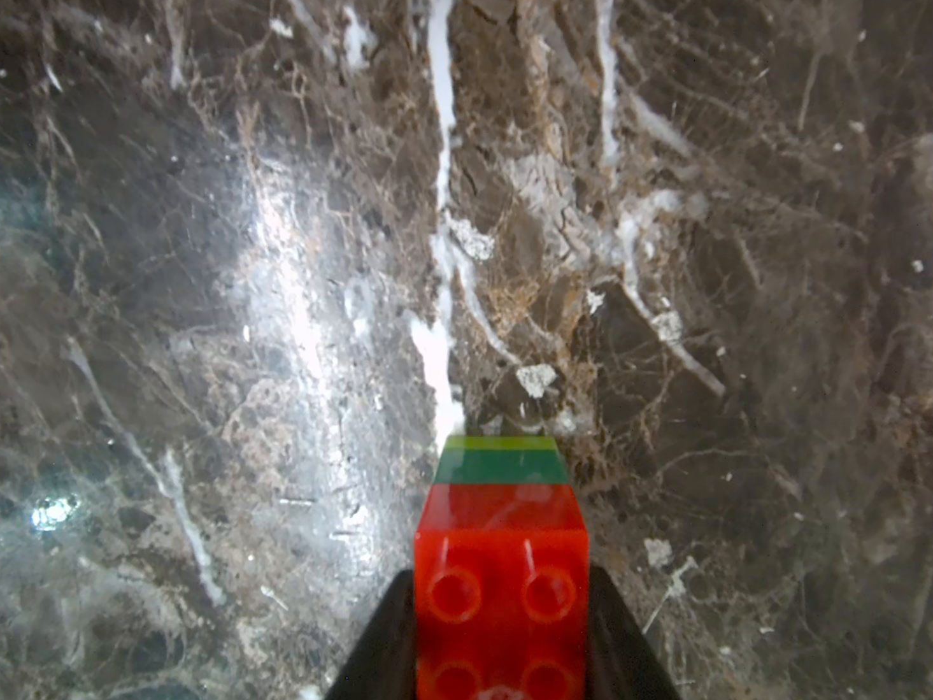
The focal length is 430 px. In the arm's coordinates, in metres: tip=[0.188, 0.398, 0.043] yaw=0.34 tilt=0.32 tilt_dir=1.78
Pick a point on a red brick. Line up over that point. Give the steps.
Red brick: pixel (500, 602)
Where the gripper would land: (505, 592)
Gap right in the image ≈ -0.001 m
Gap up in the image ≈ 0.008 m (as if seen from straight overhead; perspective puts the point's pixel below the landing spot)
Image right, in the arm's axes = (cos(yaw), sin(yaw)) = (cos(0.34), sin(0.34)) = (0.943, 0.333)
Image up, in the arm's axes = (-sin(yaw), cos(yaw)) = (-0.333, 0.943)
Move = gap right * image right + gap up * image up = -0.001 * (0.943, 0.333) + 0.008 * (-0.333, 0.943) = (-0.004, 0.007) m
Goal = tip + move = (0.188, 0.398) + (-0.004, 0.007) = (0.184, 0.405) m
Length of the move = sqrt((-0.004)^2 + 0.007^2) = 0.008 m
Lined up before the move (within 0.02 m)? 0.008 < 0.02, so yes
